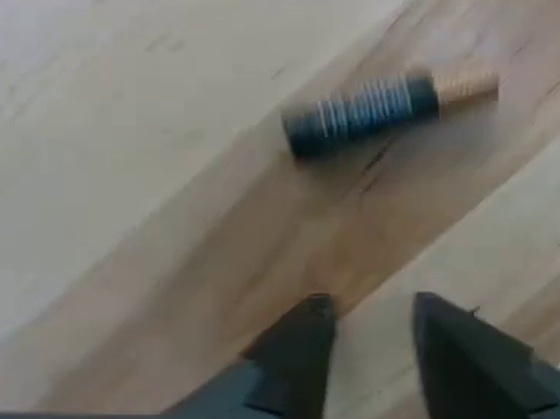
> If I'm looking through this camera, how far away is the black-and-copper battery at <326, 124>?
97 mm.
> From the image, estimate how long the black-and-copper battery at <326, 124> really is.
45 mm.
